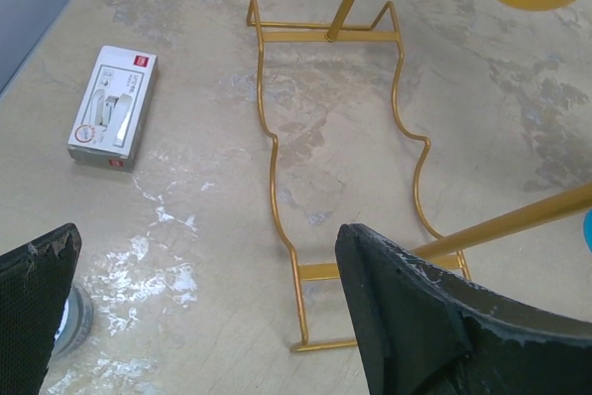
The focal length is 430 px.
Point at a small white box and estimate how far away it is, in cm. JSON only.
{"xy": [105, 132], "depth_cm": 37.2}
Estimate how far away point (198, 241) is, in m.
0.382
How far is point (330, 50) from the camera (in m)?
0.485
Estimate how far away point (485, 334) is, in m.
0.070
